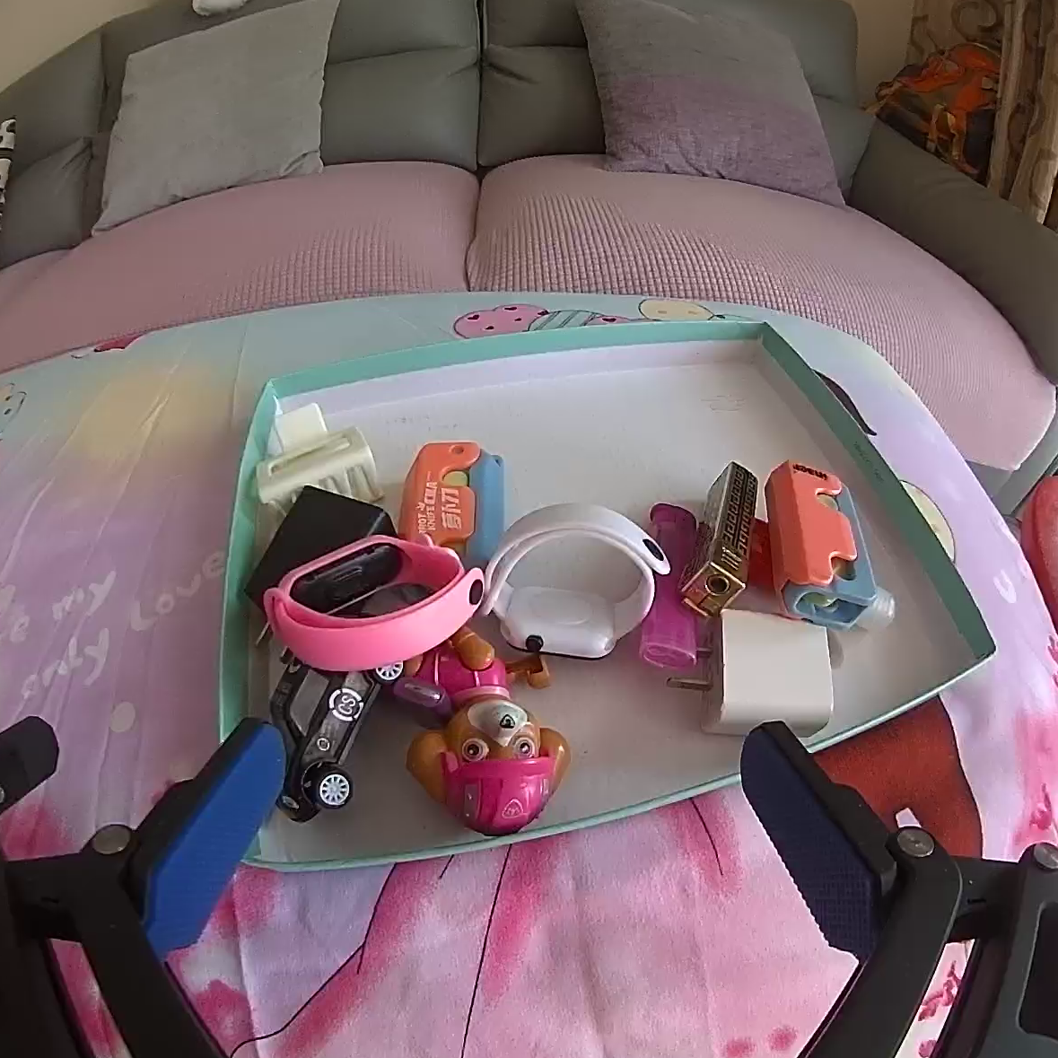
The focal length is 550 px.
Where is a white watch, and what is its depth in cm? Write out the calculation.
Pixel: (570, 623)
Opposite edges: (498, 545), (642, 618)
Size in pixels = sqrt((642 - 498)^2 + (618 - 545)^2) = 161 px
Physical size: about 5.5 cm
Depth = focal length * physical size / size in pixels = 550 * 5.5 / 161 = 18.8 cm
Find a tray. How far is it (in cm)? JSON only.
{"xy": [620, 415], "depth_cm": 27.5}
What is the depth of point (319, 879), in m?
0.154
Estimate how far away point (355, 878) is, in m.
0.156
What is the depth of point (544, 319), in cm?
34.1
